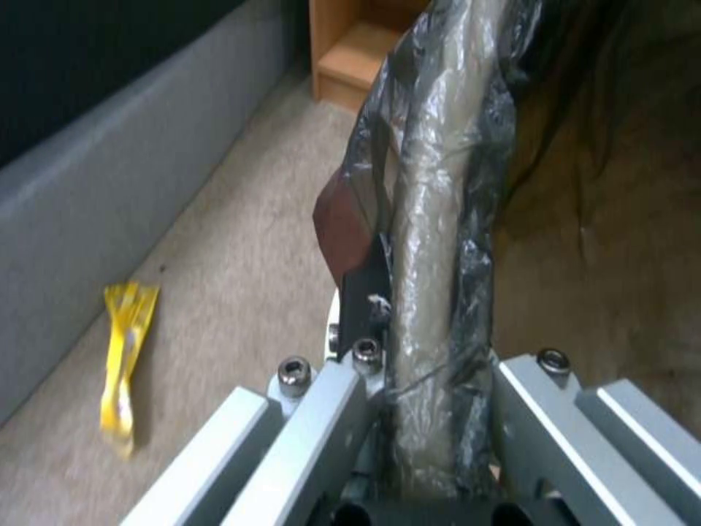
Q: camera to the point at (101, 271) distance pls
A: 0.471 metres
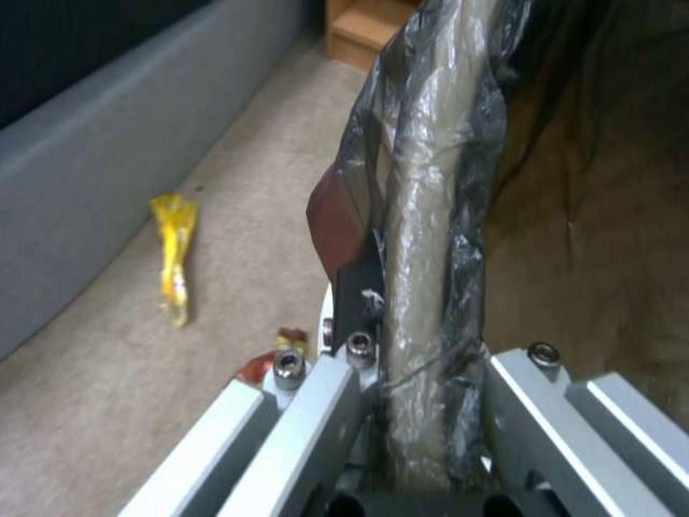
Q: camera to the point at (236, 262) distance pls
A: 0.539 metres
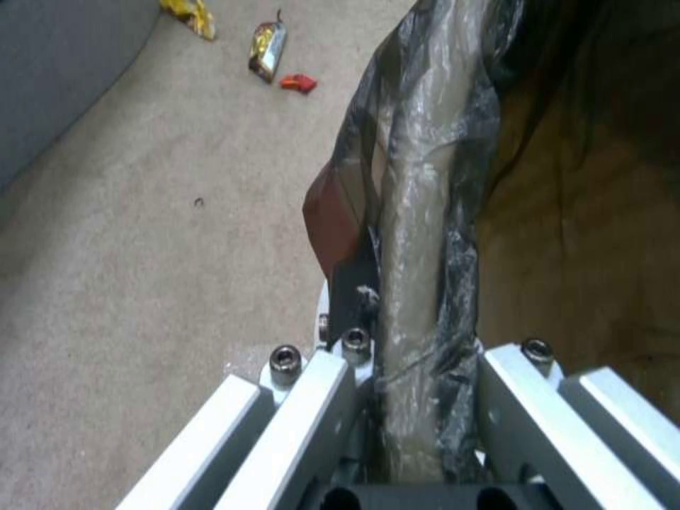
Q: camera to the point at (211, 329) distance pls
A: 0.463 metres
